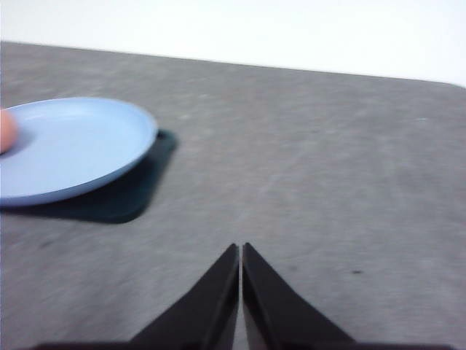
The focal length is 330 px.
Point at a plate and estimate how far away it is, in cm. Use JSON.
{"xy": [76, 144], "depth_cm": 36.8}
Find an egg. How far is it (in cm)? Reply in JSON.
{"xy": [9, 130], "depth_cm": 33.2}
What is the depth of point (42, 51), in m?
0.657
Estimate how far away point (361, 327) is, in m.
0.229
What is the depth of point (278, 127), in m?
0.476
